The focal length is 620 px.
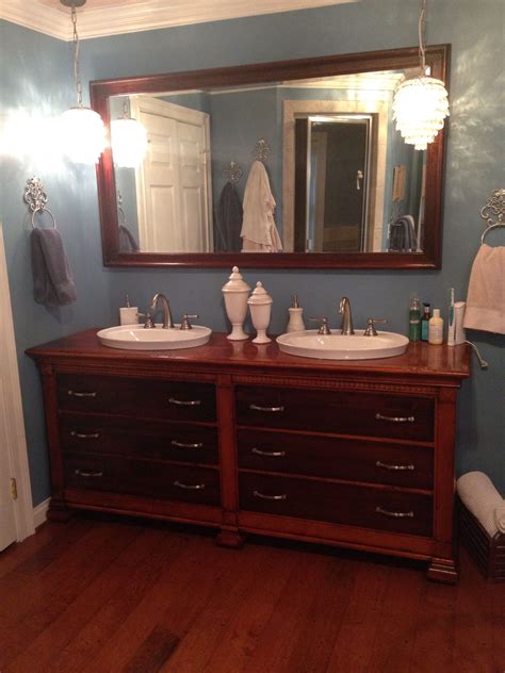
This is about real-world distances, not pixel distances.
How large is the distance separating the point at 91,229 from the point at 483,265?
182cm

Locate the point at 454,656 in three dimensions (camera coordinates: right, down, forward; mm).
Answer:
(627, 994, 1916)

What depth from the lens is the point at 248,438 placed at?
96.2 inches

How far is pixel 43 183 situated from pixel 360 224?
1.40 metres

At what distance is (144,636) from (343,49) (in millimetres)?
2335

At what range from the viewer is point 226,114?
2732mm

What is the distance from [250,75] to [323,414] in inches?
58.3

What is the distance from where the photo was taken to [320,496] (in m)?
2.39

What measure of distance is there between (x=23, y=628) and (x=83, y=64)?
2.39m

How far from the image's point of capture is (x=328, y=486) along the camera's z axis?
2.37m

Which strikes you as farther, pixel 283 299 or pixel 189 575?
pixel 283 299

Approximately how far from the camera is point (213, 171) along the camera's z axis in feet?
9.18

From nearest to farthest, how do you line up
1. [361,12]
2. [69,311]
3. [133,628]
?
[133,628] → [361,12] → [69,311]

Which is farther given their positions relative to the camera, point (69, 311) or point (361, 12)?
point (69, 311)

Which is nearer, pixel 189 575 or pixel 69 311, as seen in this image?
pixel 189 575

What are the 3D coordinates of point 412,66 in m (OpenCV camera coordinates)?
(0.64, -1.07, 2.45)

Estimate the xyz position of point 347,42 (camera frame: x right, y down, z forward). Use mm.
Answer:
(388, -1199, 2510)

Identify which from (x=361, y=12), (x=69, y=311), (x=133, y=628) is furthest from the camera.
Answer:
(x=69, y=311)

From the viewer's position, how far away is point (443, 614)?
6.90ft

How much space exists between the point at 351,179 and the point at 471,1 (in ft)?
2.57

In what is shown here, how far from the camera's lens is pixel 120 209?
2963 millimetres

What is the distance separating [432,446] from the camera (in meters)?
2.21

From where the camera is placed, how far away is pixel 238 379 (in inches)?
94.3
